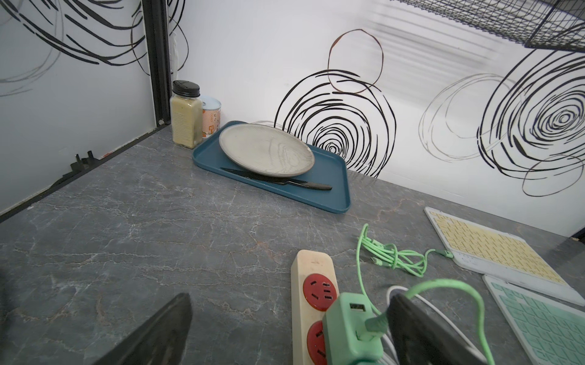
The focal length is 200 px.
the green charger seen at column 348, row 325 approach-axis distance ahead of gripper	1 inch
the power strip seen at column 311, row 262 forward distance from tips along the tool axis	4 inches
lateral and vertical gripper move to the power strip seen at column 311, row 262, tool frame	1 inch to the right, 4 inches down
